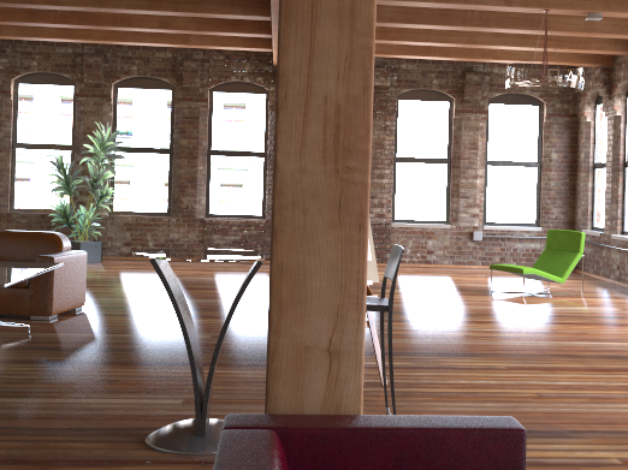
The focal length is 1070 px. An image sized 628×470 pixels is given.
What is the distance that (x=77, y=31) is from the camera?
48.3ft

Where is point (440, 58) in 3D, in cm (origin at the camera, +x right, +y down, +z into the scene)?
(181, -252, 1501)

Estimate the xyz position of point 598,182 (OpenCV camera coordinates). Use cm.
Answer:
(441, -82, 1624)

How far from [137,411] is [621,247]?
10.1m

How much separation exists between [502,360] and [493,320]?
240 centimetres

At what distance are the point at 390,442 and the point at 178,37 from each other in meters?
12.4

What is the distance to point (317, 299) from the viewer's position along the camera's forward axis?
127 inches

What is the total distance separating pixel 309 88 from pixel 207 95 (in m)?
13.7

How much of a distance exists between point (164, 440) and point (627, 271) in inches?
411

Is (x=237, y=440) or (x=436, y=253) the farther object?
(x=436, y=253)

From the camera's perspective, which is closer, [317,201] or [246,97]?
[317,201]

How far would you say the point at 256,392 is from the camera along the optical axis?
6560mm

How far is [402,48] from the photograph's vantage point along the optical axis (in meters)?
14.9

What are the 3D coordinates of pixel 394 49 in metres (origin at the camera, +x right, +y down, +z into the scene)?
(1.13, -2.61, 14.88)

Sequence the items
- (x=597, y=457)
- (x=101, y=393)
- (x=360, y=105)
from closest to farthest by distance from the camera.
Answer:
(x=360, y=105), (x=597, y=457), (x=101, y=393)

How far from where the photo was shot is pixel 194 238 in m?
16.8

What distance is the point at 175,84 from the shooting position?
16.7 meters

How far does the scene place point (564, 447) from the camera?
208 inches

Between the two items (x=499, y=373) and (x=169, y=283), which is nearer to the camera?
(x=169, y=283)

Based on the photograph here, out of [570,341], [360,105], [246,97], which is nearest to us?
[360,105]

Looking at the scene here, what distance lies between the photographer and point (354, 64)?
10.5 feet

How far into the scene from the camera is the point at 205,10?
11.9m

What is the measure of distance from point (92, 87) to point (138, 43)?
6.53 ft
